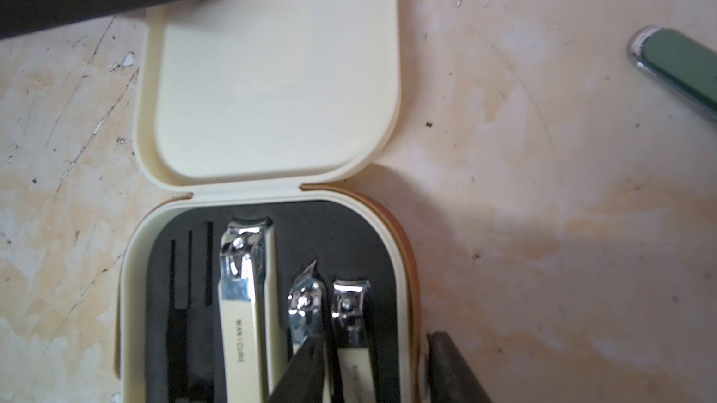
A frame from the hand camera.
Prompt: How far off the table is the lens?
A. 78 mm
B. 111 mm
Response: B

